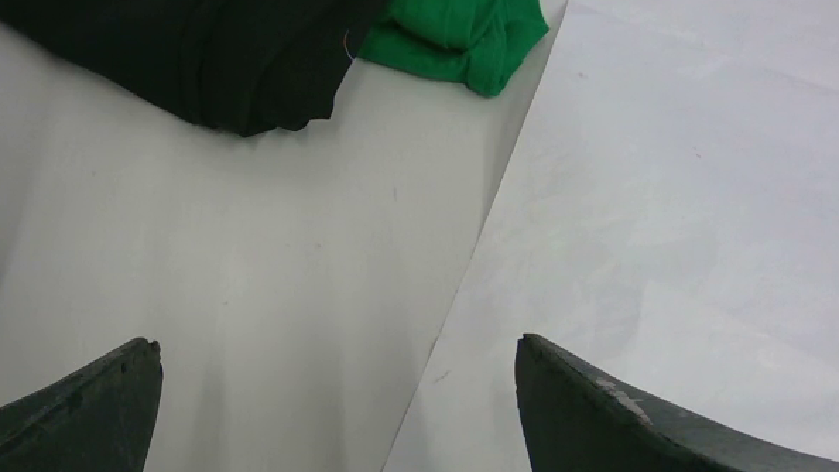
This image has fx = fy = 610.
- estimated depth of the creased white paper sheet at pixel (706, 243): 226 millimetres
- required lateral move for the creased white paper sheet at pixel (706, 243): right
